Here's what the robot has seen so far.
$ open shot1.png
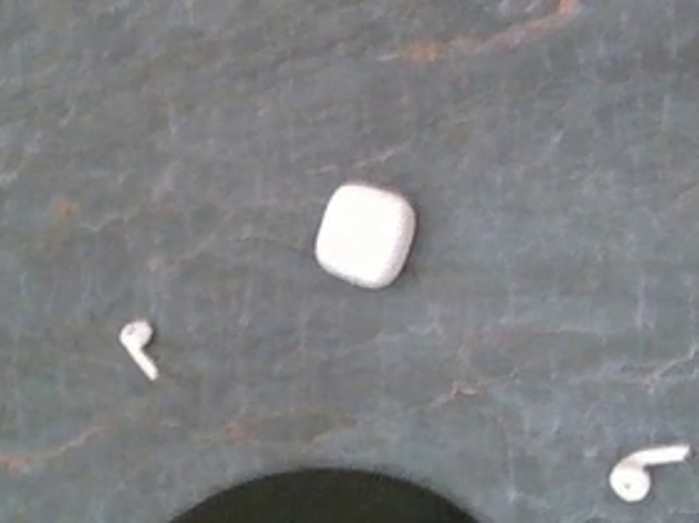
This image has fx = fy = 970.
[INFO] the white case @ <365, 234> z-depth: 44.7 centimeters
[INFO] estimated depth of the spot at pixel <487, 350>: 43.0 centimeters
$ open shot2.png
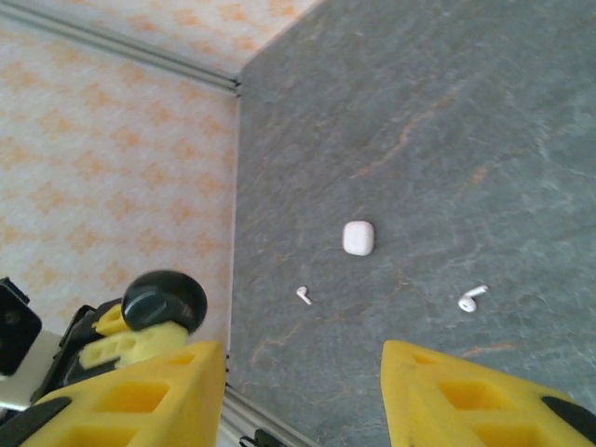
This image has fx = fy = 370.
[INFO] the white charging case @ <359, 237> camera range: 47.2 centimeters
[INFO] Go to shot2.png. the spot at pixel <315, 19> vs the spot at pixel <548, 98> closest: the spot at pixel <548, 98>
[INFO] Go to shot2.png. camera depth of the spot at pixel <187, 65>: 82.5 centimeters
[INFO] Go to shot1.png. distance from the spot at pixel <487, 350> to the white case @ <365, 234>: 7.7 centimeters
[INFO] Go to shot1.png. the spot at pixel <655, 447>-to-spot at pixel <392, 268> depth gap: 5.9 centimeters
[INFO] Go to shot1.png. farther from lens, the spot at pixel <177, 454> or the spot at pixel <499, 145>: the spot at pixel <177, 454>
